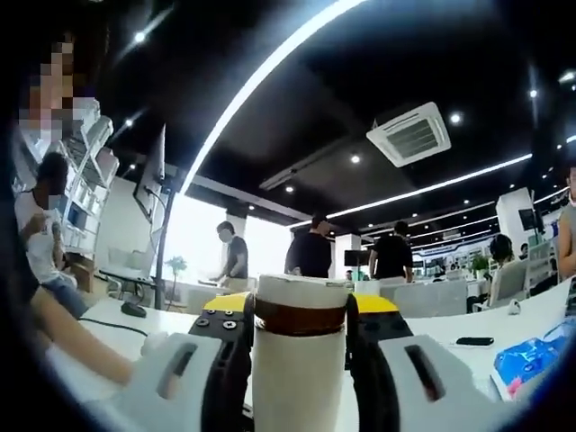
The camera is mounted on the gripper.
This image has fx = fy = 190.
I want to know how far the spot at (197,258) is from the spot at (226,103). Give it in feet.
11.0 ft
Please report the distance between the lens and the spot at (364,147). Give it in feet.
8.9 ft
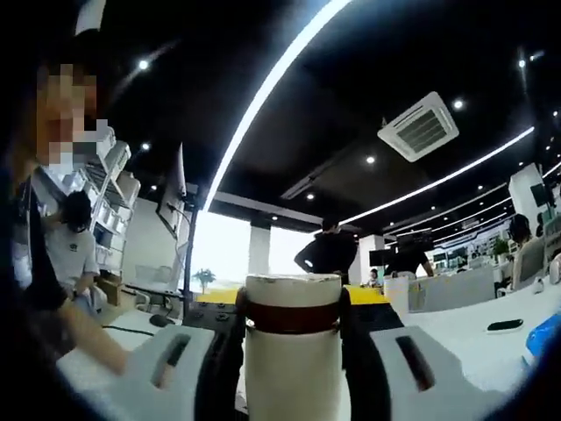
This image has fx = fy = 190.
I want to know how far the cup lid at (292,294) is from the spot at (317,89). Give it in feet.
7.6 ft
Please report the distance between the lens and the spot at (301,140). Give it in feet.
8.8 ft
